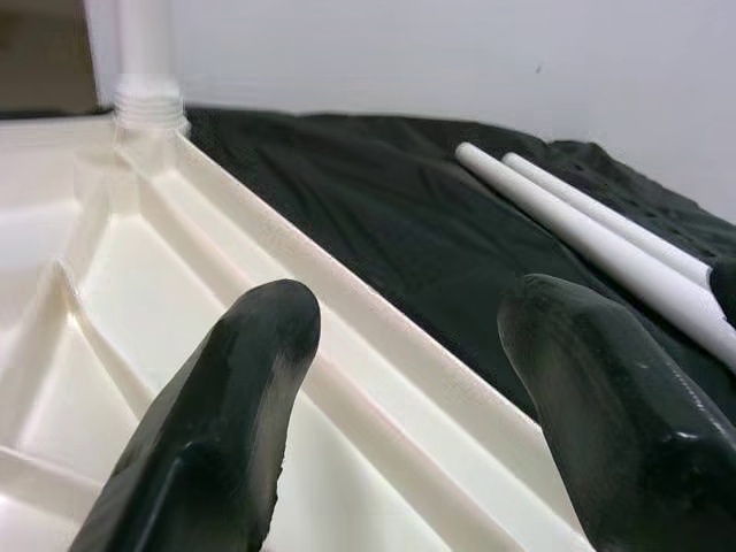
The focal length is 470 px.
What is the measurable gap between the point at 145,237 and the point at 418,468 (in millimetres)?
200

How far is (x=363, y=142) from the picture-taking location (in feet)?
1.47

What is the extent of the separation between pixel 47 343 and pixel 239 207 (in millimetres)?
121

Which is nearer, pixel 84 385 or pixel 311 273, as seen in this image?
pixel 84 385

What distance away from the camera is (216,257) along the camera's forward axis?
0.25 m

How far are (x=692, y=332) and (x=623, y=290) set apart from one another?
0.182 ft

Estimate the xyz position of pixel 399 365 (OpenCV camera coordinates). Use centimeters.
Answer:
(1.3, 4.1, 21.6)

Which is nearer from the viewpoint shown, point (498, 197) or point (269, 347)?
point (269, 347)

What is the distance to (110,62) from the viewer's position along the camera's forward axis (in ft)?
1.13

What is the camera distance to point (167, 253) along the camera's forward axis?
263 mm

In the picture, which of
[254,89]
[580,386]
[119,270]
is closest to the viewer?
[580,386]

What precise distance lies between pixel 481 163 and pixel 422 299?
0.678ft

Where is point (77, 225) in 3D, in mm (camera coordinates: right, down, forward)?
(-156, -26, 248)

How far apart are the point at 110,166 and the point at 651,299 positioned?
1.236ft

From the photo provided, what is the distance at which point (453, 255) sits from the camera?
33.7 centimetres

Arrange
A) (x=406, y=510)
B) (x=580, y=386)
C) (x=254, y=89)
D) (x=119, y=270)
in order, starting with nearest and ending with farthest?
(x=580, y=386) < (x=406, y=510) < (x=119, y=270) < (x=254, y=89)

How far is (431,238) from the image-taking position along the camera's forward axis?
1.144ft

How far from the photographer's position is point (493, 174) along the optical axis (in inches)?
16.90

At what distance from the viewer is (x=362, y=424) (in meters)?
0.19

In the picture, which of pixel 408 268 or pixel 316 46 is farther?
pixel 316 46

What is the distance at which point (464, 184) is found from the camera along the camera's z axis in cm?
43.1

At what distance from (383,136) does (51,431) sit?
0.38m

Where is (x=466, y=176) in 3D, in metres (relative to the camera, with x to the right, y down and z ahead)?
(0.091, -0.094, 0.447)
